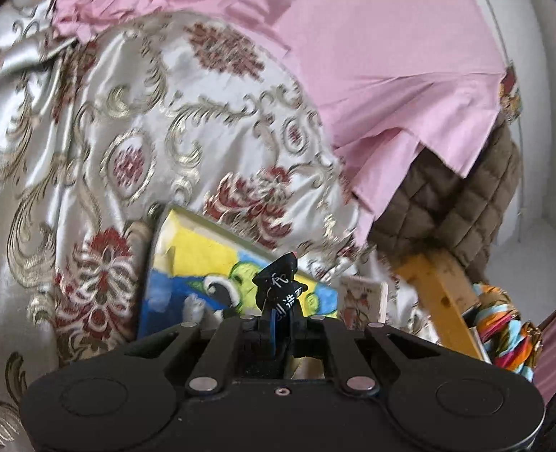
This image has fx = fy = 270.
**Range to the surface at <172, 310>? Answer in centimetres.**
19.9

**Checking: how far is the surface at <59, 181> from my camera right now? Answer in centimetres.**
15.3

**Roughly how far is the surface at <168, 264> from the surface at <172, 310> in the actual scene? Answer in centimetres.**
5.4

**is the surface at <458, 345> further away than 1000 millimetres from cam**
no

